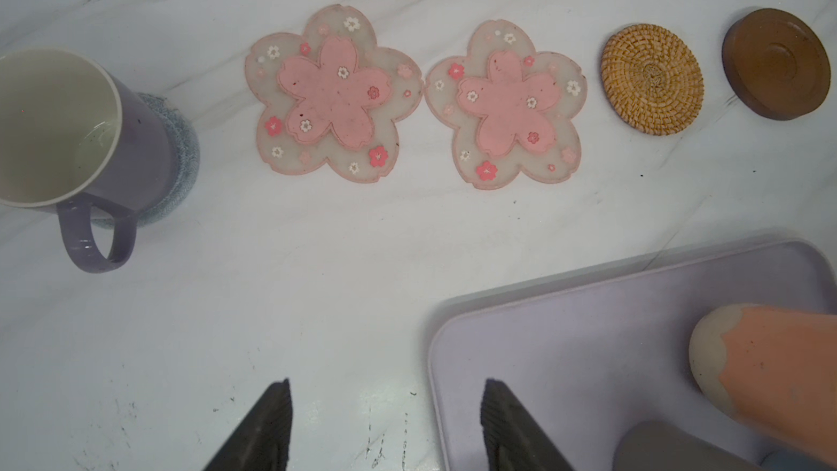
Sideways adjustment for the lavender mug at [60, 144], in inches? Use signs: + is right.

-9.3

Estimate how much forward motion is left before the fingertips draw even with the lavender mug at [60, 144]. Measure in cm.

18.5

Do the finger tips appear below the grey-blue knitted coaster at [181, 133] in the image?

Yes.

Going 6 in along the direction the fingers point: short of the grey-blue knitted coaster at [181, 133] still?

Yes.

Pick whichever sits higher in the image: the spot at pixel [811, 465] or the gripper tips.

The gripper tips.

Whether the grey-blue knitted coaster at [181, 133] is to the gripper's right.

No.

